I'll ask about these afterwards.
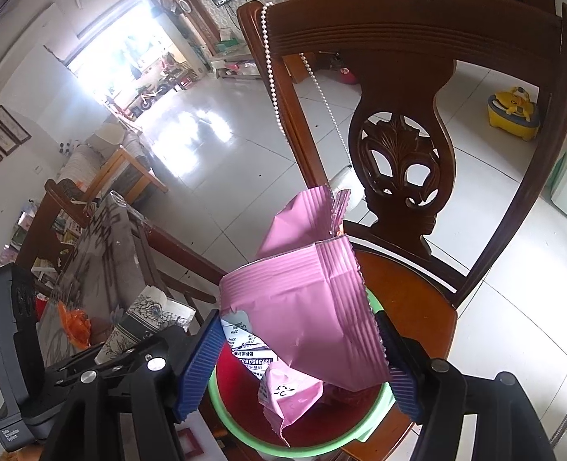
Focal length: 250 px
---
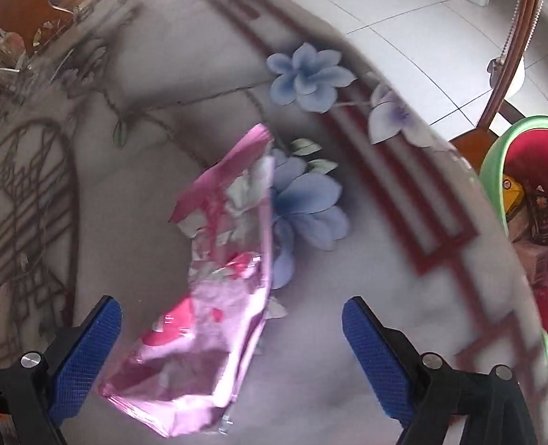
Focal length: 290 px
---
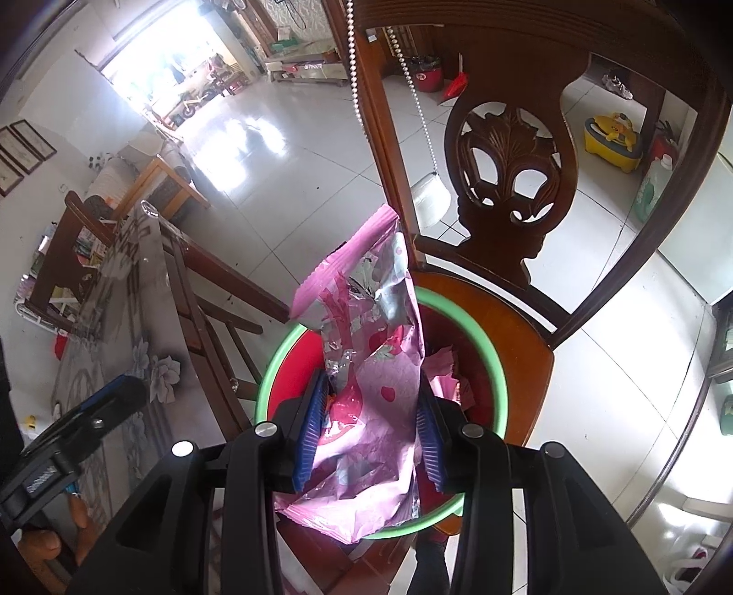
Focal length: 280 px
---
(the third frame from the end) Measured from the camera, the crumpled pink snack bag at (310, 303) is 9.2 cm away.
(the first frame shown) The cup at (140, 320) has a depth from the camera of 16.2 cm.
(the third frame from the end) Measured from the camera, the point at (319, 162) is 46.7 cm away.
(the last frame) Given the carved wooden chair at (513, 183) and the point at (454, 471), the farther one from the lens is the carved wooden chair at (513, 183).
